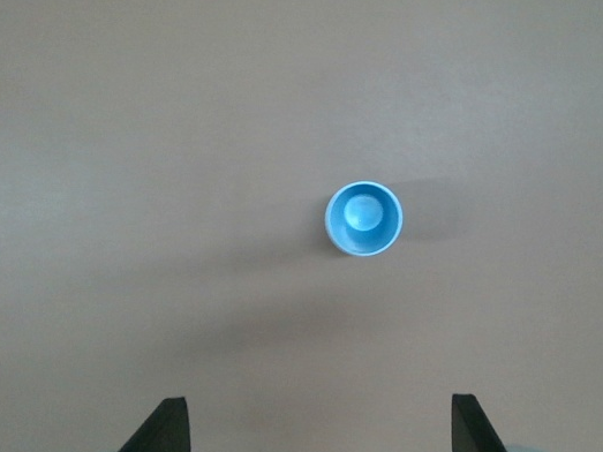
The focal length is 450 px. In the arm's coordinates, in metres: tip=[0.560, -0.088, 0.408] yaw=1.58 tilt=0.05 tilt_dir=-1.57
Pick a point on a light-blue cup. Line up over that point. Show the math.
Light-blue cup: at (363, 218)
Spot straight below the gripper: (355, 249)
Error right in the image ≈ 0.011 m
Error up in the image ≈ 0.040 m
Image right, in the arm's axes = (cos(yaw), sin(yaw)) = (cos(1.58), sin(1.58)) = (-0.009, 1.000)
Image up, in the arm's axes = (-sin(yaw), cos(yaw)) = (-1.000, -0.009)
Move = error right · image right + error up · image up = 0.011 · (-0.009, 1.000) + 0.040 · (-1.000, -0.009) = (-0.040, 0.011) m
Target = tip + move = (0.560, -0.088) + (-0.040, 0.011) = (0.520, -0.077) m
Distance to move = √((-0.040)² + 0.011²) = 0.041 m
Lined up to begin with (within 0.02 m)? 0.041 ≥ 0.02, so no
